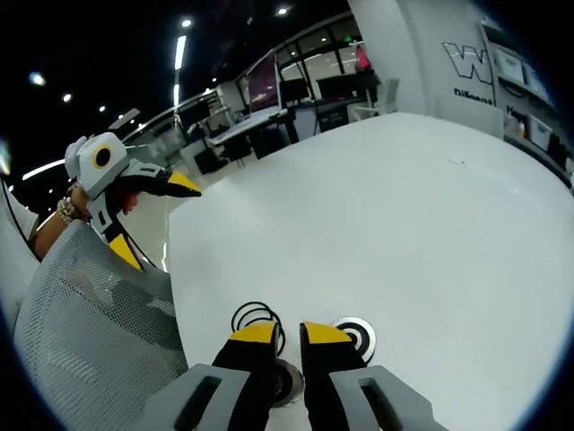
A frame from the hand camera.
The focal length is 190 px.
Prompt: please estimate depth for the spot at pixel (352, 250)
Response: Approx. 20.6cm.

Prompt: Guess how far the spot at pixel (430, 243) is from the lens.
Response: Approx. 17.7cm.

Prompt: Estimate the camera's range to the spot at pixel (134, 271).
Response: Approx. 21.6cm.

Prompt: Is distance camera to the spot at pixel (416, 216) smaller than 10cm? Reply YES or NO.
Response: NO.

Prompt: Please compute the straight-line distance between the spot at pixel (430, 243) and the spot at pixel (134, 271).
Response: Approx. 41.3cm.

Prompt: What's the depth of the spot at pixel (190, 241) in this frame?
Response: Approx. 31.0cm.

